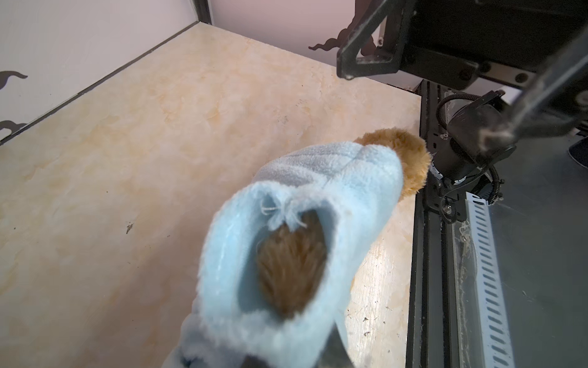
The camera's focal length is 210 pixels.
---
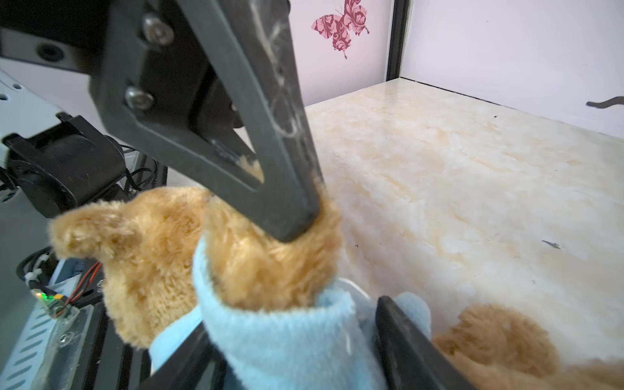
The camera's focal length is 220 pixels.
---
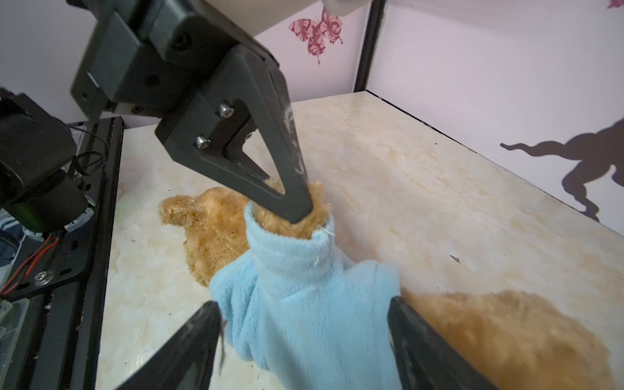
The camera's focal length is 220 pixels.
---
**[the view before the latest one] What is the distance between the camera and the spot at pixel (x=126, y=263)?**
9.6 centimeters.

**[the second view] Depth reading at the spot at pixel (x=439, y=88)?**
I'd say 59.6 centimeters.

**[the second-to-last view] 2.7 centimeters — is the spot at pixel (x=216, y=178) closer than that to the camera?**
no

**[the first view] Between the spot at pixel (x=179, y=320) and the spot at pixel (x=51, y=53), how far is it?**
It comes to 54.6 centimeters.

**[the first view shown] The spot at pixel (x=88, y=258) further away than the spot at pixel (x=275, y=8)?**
no

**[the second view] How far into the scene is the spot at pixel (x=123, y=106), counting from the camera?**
Approximately 6.7 centimeters.

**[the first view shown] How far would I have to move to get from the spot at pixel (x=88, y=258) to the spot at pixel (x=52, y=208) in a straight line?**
About 10.7 centimeters, straight-line.

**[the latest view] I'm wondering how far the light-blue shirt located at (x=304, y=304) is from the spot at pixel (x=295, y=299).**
Close to 0.5 centimeters.

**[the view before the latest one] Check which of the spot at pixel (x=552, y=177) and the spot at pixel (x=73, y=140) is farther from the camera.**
It would be the spot at pixel (x=552, y=177).

